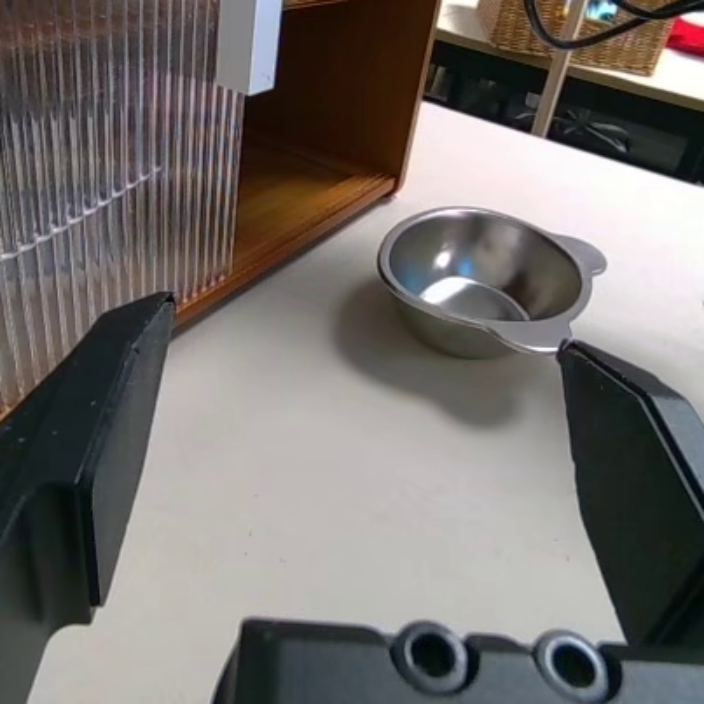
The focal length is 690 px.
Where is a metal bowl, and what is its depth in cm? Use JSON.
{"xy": [490, 285], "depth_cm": 44.1}
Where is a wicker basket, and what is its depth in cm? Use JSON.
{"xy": [633, 53], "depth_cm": 107.1}
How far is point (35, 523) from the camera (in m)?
0.068
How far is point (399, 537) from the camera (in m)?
0.273
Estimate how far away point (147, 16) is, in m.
0.257
